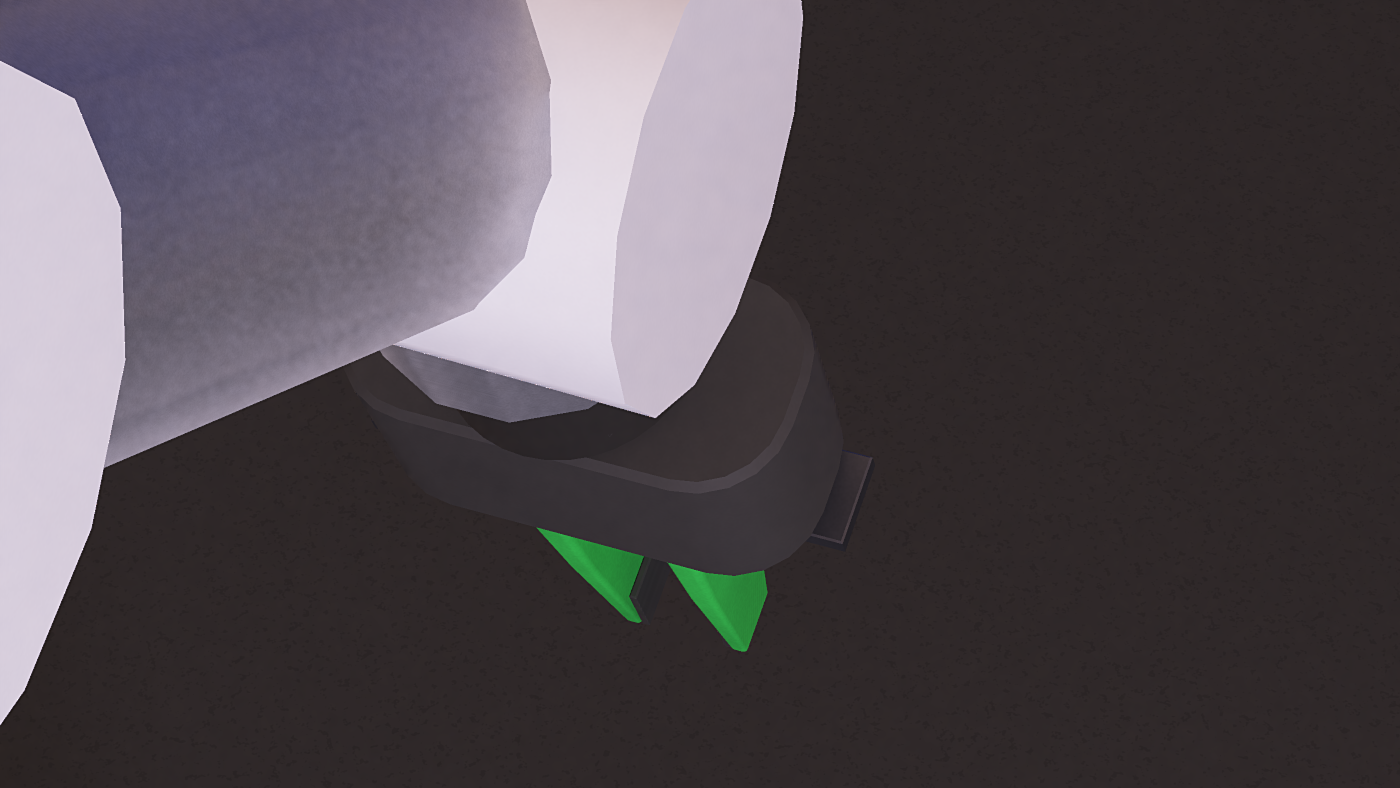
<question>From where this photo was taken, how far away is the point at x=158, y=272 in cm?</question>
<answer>48.7</answer>
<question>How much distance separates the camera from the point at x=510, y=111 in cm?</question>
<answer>61.6</answer>
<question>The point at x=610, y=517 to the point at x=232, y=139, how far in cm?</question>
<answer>30.7</answer>
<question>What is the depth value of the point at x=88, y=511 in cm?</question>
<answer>44.3</answer>
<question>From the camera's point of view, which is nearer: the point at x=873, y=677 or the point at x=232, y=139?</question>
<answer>point at x=232, y=139</answer>
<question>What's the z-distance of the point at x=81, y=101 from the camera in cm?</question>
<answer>47.9</answer>
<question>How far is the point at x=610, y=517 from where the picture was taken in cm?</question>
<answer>80.9</answer>
